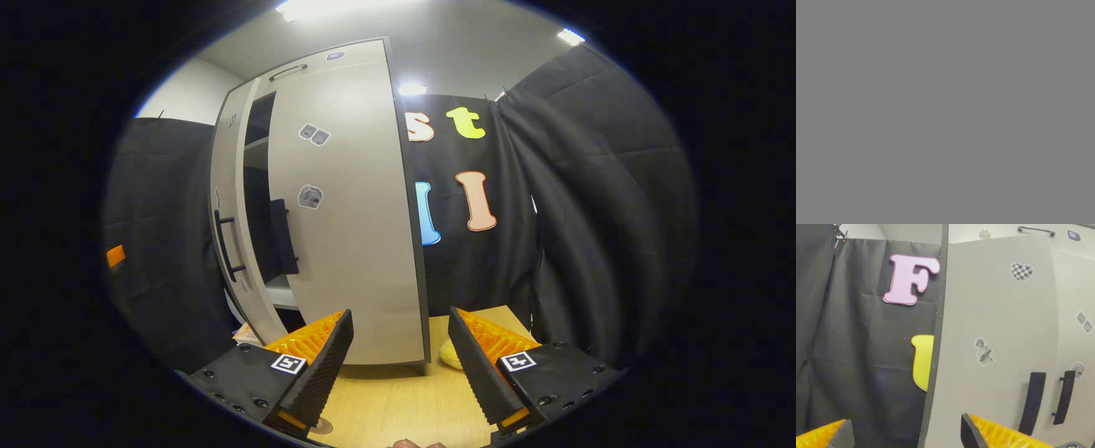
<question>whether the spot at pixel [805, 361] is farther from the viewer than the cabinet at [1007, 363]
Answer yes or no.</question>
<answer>Yes.</answer>
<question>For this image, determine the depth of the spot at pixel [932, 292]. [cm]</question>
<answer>103.2 cm.</answer>
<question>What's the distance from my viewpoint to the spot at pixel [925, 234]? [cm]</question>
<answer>247.2 cm.</answer>
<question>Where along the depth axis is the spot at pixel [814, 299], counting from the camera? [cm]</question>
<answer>83.2 cm.</answer>
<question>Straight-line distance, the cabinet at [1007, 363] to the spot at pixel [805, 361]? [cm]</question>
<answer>81.9 cm.</answer>
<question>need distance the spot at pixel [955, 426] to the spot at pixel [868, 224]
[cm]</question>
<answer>228.3 cm.</answer>
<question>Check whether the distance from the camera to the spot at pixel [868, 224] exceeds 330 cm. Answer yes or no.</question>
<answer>No.</answer>
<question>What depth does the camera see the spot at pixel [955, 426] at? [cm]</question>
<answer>43.4 cm.</answer>
